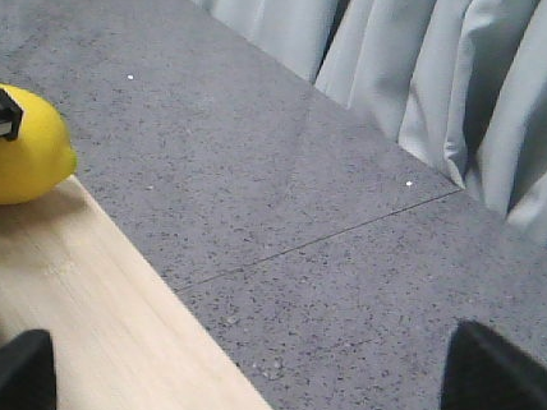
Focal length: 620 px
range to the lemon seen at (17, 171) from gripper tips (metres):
0.245
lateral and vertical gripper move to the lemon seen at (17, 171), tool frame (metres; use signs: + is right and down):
[-0.122, 0.029]
